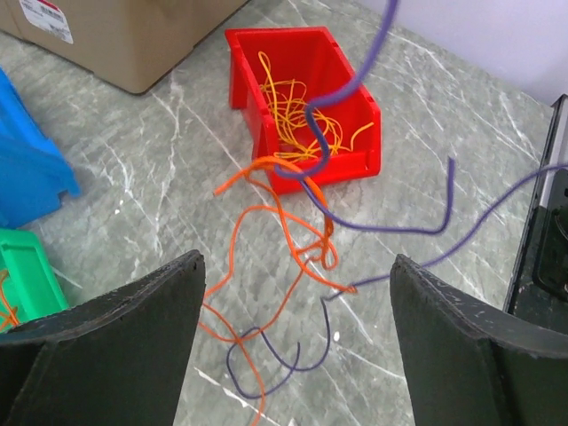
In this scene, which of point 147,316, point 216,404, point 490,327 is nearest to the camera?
point 490,327

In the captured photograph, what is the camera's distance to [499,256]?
0.40m

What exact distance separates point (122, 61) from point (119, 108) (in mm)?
52

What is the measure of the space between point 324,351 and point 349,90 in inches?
9.91

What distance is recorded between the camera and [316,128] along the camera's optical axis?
0.42m

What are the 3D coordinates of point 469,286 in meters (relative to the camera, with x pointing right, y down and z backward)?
(0.188, 0.075, -0.375)

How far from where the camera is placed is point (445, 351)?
0.09m

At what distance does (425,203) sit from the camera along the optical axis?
0.42 meters

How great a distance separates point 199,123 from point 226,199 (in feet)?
0.34

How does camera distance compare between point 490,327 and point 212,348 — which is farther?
point 212,348

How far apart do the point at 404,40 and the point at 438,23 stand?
79 mm

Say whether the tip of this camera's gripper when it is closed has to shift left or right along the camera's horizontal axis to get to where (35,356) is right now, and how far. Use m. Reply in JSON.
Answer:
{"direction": "left", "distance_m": 0.044}

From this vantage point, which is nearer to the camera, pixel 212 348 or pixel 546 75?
pixel 212 348

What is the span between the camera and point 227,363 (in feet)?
1.00

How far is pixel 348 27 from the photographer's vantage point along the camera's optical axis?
59.0 centimetres

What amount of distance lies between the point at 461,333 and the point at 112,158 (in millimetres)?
384

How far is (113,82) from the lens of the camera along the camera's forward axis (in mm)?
429

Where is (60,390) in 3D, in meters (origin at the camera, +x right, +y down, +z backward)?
(-0.038, 0.030, -0.067)

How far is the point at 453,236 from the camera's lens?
406mm

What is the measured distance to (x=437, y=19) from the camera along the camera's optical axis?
61.8cm

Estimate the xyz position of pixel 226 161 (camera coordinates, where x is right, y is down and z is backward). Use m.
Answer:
(-0.059, -0.054, -0.411)

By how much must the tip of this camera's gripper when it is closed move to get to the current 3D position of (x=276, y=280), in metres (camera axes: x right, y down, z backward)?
(-0.012, 0.043, -0.199)

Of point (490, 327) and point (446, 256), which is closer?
point (490, 327)

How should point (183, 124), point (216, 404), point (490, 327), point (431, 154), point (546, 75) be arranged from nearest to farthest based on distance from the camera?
point (490, 327) → point (216, 404) → point (183, 124) → point (431, 154) → point (546, 75)

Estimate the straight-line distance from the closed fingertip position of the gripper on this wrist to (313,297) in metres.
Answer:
0.20

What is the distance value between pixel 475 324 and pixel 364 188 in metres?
0.35

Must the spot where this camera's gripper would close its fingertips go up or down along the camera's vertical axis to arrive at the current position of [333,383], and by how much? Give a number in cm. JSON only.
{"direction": "down", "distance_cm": 12.0}
